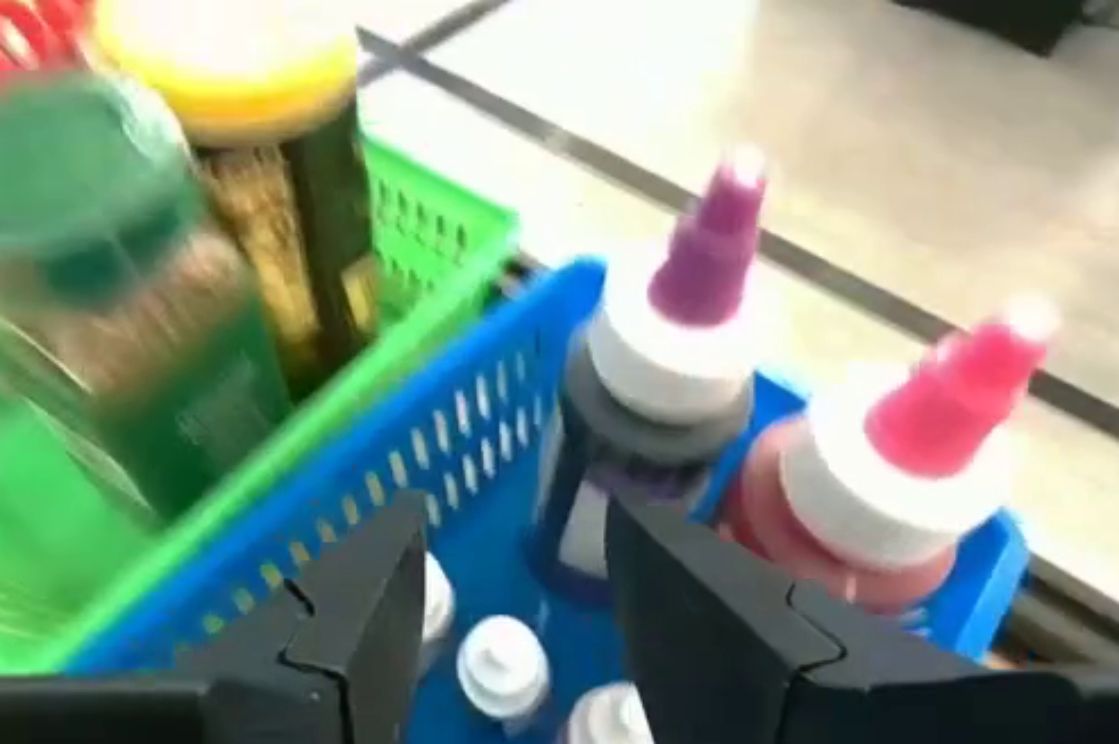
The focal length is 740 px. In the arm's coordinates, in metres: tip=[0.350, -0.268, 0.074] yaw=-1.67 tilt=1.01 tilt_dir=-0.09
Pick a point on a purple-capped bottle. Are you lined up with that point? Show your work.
Purple-capped bottle: pixel (654, 409)
Where the gripper would land if it went straight down: (518, 633)
Error right in the image ≈ 0.022 m
Error up in the image ≈ 0.022 m
Image right, in the arm's axes = (cos(yaw), sin(yaw)) = (cos(-1.67), sin(-1.67)) = (-0.099, -0.995)
Image up, in the arm's axes = (-sin(yaw), cos(yaw)) = (0.995, -0.099)
Move = error right × image right + error up × image up = 0.022 × (-0.099, -0.995) + 0.022 × (0.995, -0.099) = (0.020, -0.024) m
Target = tip + move = (0.350, -0.268) + (0.020, -0.024) = (0.370, -0.292) m
Distance to move = √(0.020² + (-0.024)²) = 0.031 m
Lined up (within 0.02 m)? 0.031 ≥ 0.02, so no
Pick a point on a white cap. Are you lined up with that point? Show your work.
White cap: pixel (502, 670)
Where the gripper would land if it went straight down: (518, 633)
Error right in the image ≈ -0.003 m
Error up in the image ≈ -0.006 m
Image right, in the arm's axes = (cos(yaw), sin(yaw)) = (cos(-1.67), sin(-1.67)) = (-0.099, -0.995)
Image up, in the arm's axes = (-sin(yaw), cos(yaw)) = (0.995, -0.099)
Move = error right × image right + error up × image up = -0.003 × (-0.099, -0.995) + (-0.006) × (0.995, -0.099) = (-0.006, 0.004) m
Target = tip + move = (0.350, -0.268) + (-0.006, 0.004) = (0.344, -0.264) m
Distance to move = √((-0.006)² + 0.004²) = 0.007 m
Lined up (within 0.02 m)? 0.007 < 0.02, so yes
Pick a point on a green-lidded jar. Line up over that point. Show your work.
Green-lidded jar: pixel (44, 191)
Where the gripper would land if it went straight down: (518, 633)
Error right in the image ≈ -0.073 m
Error up in the image ≈ 0.041 m
Image right, in the arm's axes = (cos(yaw), sin(yaw)) = (cos(-1.67), sin(-1.67)) = (-0.099, -0.995)
Image up, in the arm's axes = (-sin(yaw), cos(yaw)) = (0.995, -0.099)
Move = error right × image right + error up × image up = -0.073 × (-0.099, -0.995) + 0.041 × (0.995, -0.099) = (0.048, 0.069) m
Target = tip + move = (0.350, -0.268) + (0.048, 0.069) = (0.398, -0.199) m
Distance to move = √(0.048² + 0.069²) = 0.084 m
Lined up to begin with (within 0.02 m)? 0.084 ≥ 0.02, so no
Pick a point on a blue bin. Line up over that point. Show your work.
Blue bin: pixel (448, 441)
Where the gripper would land if it went straight down: (518, 633)
Error right in the image ≈ -0.015 m
Error up in the image ≈ 0.049 m
Image right, in the arm's axes = (cos(yaw), sin(yaw)) = (cos(-1.67), sin(-1.67)) = (-0.099, -0.995)
Image up, in the arm's axes = (-sin(yaw), cos(yaw)) = (0.995, -0.099)
Move = error right × image right + error up × image up = -0.015 × (-0.099, -0.995) + 0.049 × (0.995, -0.099) = (0.050, 0.010) m
Target = tip + move = (0.350, -0.268) + (0.050, 0.010) = (0.400, -0.258) m
Distance to move = √(0.050² + 0.010²) = 0.051 m
Lined up to begin with (within 0.02 m)? 0.051 ≥ 0.02, so no
